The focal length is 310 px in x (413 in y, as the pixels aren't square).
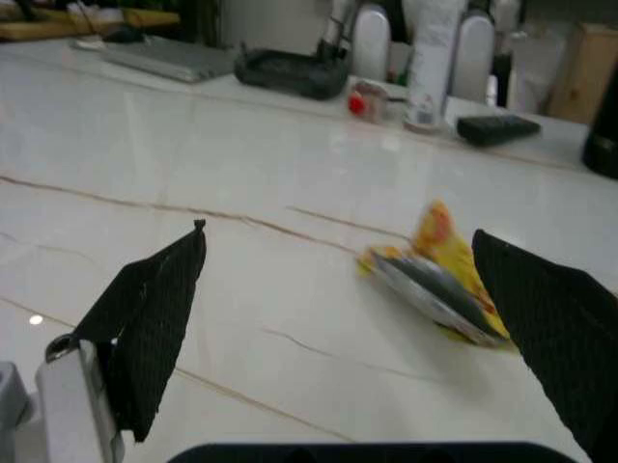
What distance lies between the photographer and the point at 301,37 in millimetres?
2390

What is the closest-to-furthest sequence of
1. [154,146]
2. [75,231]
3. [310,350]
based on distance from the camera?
1. [310,350]
2. [75,231]
3. [154,146]

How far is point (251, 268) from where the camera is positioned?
0.217 m

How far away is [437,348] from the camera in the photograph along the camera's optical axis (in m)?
0.177

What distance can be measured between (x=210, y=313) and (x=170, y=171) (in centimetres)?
17.0

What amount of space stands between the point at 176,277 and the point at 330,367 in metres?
0.100

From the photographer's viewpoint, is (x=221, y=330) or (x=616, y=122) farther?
(x=616, y=122)

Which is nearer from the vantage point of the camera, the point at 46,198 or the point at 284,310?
the point at 284,310

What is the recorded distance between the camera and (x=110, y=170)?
1.019 ft

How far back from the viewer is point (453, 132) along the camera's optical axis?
0.432m

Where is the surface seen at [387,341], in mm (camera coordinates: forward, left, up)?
(179, -46, -47)

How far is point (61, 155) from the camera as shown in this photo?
1.082 feet

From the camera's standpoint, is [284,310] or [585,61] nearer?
[284,310]

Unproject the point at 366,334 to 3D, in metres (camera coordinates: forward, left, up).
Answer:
(0.182, -0.035, -0.044)

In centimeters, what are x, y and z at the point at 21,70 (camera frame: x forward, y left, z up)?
(56.9, 52.9, 22.7)

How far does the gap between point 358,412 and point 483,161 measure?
0.308m

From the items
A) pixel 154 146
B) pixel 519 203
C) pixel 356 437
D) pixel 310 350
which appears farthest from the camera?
pixel 154 146

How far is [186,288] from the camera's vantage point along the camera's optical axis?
9.9 centimetres

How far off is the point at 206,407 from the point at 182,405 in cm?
1.1

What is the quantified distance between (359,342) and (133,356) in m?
0.131

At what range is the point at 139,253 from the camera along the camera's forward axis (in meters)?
0.225

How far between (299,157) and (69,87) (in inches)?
17.12

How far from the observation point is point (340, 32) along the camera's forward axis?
738mm
